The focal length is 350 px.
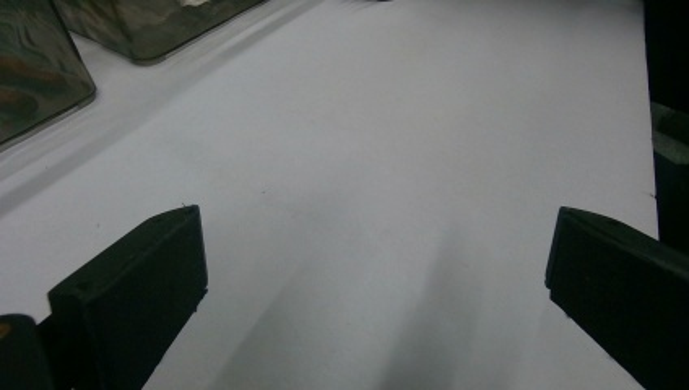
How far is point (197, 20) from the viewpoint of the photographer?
0.210 metres

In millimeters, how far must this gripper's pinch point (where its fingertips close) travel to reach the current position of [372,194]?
47

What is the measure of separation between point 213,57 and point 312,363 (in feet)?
0.588

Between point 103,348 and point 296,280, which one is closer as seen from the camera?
point 103,348

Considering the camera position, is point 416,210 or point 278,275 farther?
point 416,210

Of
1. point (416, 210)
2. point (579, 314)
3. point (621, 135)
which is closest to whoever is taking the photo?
point (579, 314)

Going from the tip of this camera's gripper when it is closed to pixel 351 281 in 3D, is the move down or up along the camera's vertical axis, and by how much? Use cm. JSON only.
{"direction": "down", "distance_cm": 2.5}

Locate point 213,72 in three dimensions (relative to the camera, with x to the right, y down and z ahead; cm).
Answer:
(-7.5, -7.0, 20.0)

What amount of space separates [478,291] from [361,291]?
0.151ft

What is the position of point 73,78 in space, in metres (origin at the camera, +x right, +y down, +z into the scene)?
(-0.128, -0.055, 0.165)

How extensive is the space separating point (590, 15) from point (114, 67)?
0.377 meters

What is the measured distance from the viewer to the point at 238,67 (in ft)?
0.675

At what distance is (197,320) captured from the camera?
4.63 inches

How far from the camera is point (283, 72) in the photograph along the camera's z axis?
20.8 centimetres

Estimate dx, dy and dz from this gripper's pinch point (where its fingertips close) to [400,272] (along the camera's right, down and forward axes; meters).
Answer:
(0.012, 0.023, 0.024)

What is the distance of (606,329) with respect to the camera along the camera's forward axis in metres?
0.071

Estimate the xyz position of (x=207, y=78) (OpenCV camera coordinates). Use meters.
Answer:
(-0.077, -0.065, 0.196)

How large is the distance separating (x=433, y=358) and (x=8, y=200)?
0.170 metres

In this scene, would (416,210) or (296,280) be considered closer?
(296,280)

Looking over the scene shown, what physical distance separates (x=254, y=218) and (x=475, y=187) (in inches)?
4.09

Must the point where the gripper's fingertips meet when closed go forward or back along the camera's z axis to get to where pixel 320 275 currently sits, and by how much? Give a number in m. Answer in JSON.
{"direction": "forward", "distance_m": 0.020}

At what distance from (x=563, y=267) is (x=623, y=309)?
0.047ft

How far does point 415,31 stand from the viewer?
25.7 cm

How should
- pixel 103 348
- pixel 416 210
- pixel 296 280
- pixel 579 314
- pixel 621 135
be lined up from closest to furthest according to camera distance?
1. pixel 103 348
2. pixel 579 314
3. pixel 296 280
4. pixel 416 210
5. pixel 621 135

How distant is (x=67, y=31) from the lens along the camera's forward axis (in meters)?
0.155

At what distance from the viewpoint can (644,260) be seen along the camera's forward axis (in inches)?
2.46

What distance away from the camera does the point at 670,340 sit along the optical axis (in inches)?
2.39
